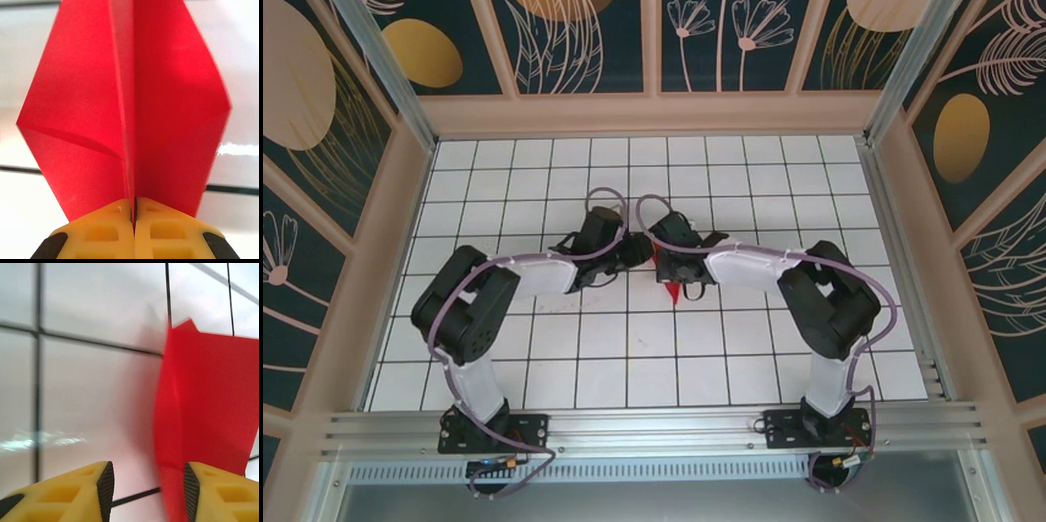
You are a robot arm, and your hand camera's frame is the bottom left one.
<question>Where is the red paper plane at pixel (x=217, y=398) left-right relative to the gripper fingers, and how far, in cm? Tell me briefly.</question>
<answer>Looks like 4.9 cm right.</answer>
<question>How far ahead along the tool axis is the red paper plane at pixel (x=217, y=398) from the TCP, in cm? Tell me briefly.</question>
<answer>It's 6.5 cm.</answer>
